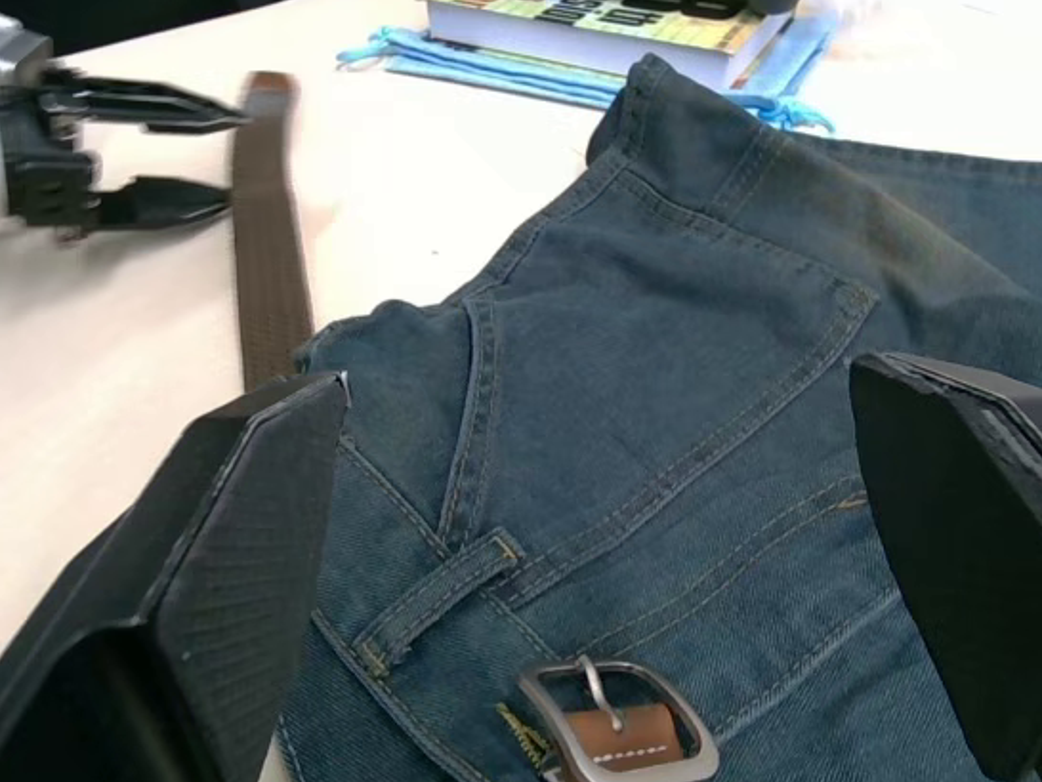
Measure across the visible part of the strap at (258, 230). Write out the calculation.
Actual size: about 3.4 cm
Edges: (234, 232), (297, 228)
Apparent size = sqrt((297 - 234)^2 + (232 - 228)^2) = 63 px
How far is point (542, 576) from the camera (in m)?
0.220
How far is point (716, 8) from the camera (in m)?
0.510
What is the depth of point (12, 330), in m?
0.338
